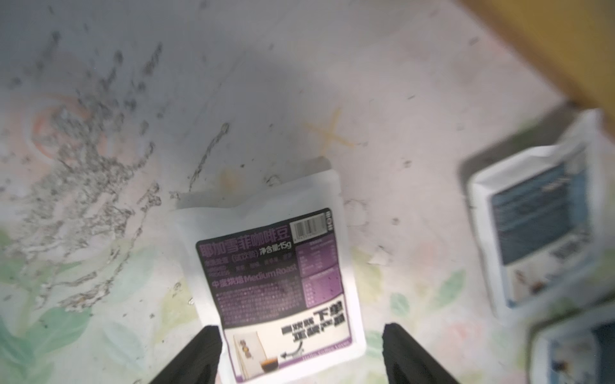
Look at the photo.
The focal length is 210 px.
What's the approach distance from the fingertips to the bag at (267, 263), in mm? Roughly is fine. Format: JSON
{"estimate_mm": 45}

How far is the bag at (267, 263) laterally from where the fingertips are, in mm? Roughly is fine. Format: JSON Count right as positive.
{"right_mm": -21}

